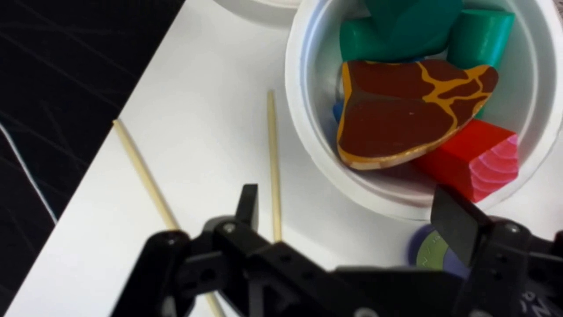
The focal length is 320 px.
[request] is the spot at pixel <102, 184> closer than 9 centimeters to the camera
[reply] no
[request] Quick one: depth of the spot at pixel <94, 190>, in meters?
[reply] 0.217
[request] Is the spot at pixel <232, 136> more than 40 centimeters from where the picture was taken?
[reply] no
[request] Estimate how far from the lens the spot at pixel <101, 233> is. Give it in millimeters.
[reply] 219
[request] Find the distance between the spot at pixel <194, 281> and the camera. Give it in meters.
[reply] 0.111
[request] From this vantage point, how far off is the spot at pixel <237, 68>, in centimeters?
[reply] 22.3
